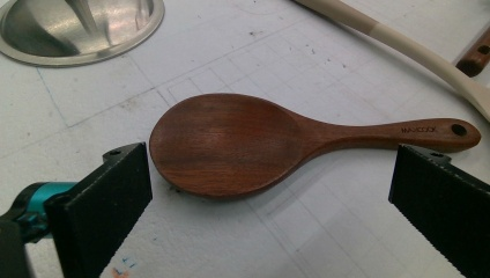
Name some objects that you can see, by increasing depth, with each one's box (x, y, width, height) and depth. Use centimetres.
brown wooden spoon: [149, 94, 332, 105]; 15.3 cm
brown wooden handle: [317, 118, 164, 36]; 16.4 cm
beige utensil handle: [295, 0, 195, 122]; 19.0 cm
metal bowl: [0, 0, 164, 67]; 20.9 cm

